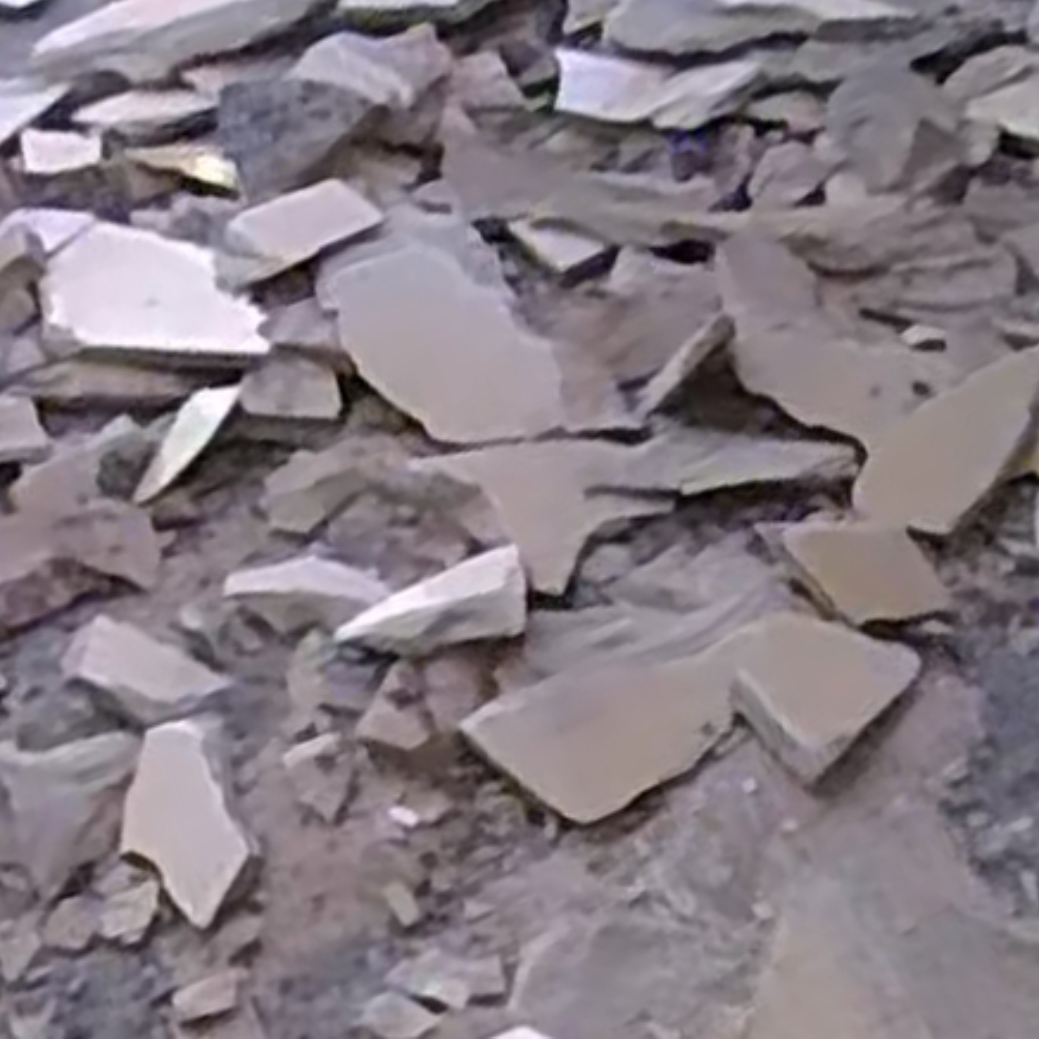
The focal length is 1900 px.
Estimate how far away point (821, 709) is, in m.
0.680
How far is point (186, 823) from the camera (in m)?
0.674
